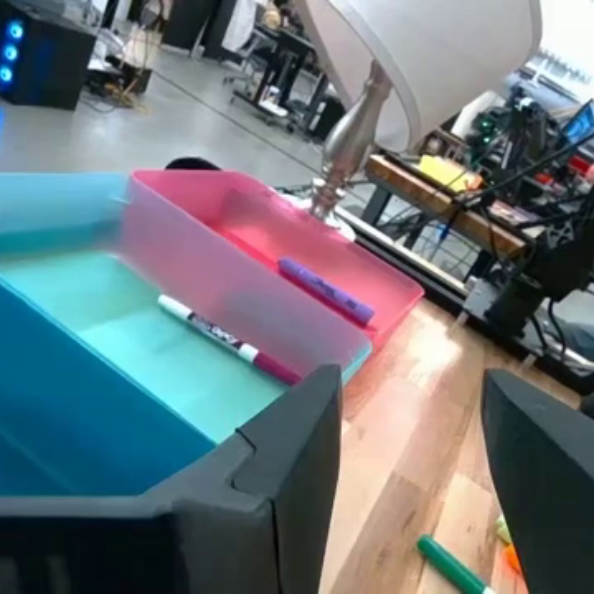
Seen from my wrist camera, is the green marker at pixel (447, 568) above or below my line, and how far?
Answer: Down 0.206m.
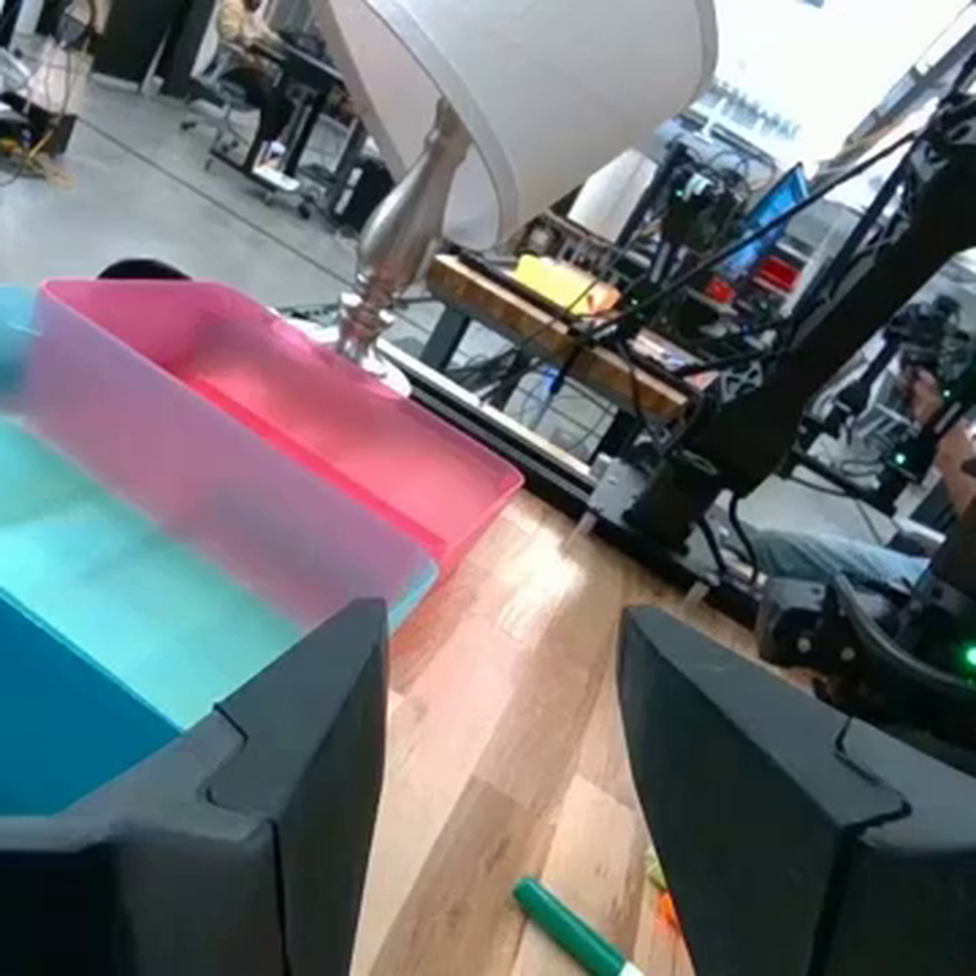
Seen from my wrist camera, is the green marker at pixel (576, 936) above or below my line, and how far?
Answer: Down 0.206m.
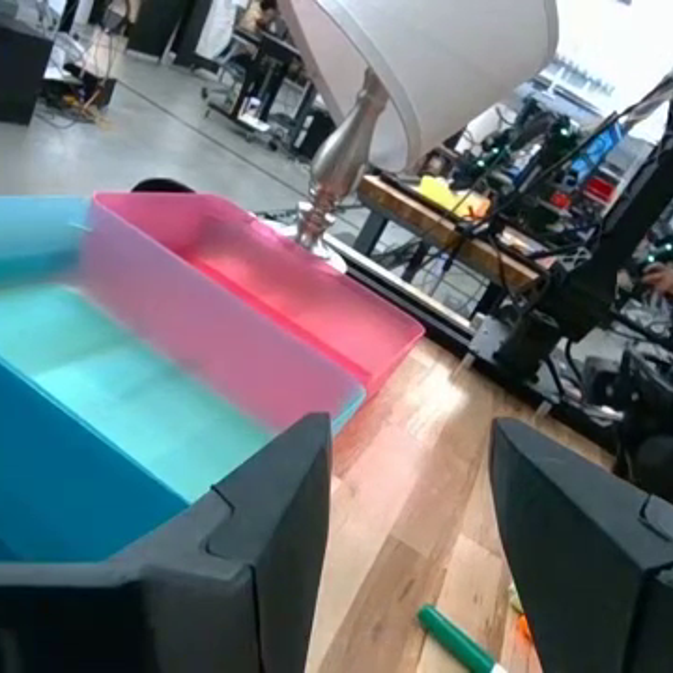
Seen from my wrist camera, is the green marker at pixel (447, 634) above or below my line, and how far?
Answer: Down 0.203m.
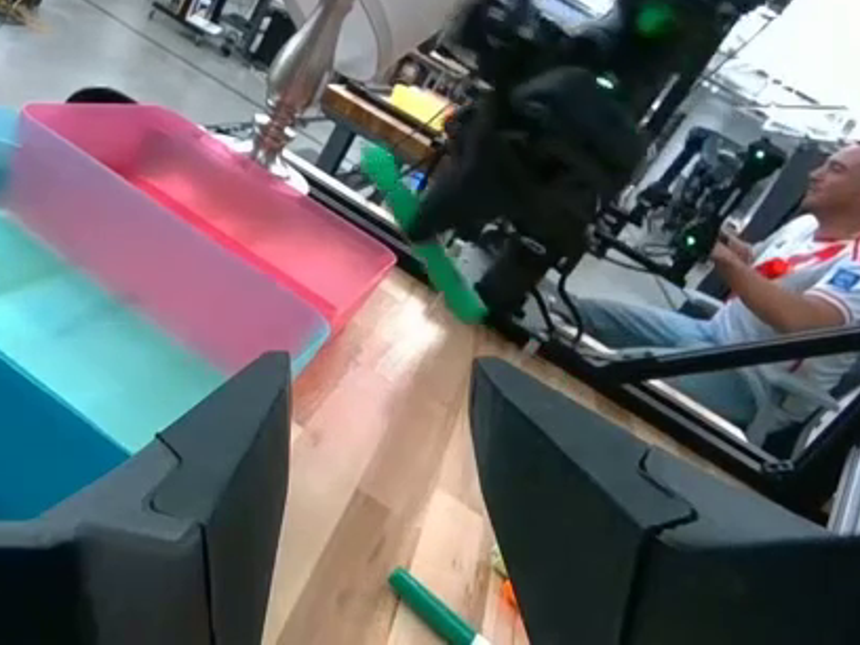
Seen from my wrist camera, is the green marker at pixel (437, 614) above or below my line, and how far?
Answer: Down 0.206m.
